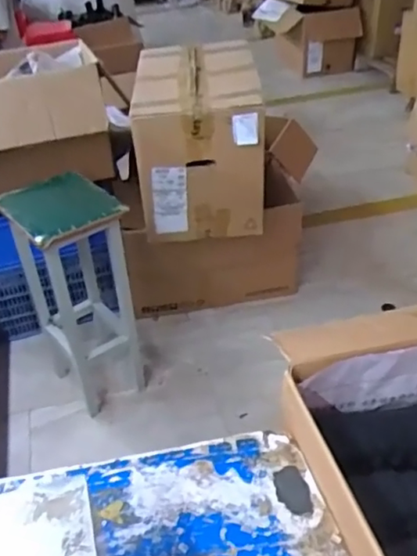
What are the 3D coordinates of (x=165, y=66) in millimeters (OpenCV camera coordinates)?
(-145, -673, 1968)

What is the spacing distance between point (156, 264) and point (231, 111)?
0.643 meters

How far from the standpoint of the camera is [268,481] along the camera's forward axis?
682 mm

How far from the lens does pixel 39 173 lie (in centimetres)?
179.8

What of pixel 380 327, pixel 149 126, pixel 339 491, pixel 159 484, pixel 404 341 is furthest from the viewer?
pixel 149 126

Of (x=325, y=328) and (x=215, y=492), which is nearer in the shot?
(x=215, y=492)

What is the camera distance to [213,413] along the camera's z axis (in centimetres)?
177.0

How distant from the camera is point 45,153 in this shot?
1.757 metres

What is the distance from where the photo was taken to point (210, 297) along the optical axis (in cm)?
221.4

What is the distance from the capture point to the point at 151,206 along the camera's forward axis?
1.789 metres

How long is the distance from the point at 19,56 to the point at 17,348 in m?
0.982

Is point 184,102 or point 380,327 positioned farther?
point 184,102

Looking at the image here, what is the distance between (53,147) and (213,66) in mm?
606

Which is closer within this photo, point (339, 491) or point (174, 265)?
point (339, 491)

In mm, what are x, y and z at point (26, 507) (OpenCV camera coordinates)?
(-170, 212, 484)

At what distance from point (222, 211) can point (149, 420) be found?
27.65 inches

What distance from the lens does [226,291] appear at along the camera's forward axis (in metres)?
2.211

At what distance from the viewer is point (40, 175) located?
1806mm

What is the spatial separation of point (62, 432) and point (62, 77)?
3.397ft

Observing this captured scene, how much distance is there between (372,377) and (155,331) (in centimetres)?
140.2

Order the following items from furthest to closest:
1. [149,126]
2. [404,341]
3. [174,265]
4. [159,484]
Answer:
[174,265]
[149,126]
[404,341]
[159,484]

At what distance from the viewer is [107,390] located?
6.084 feet

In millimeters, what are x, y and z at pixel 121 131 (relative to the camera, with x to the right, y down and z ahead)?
(-330, -533, 2214)
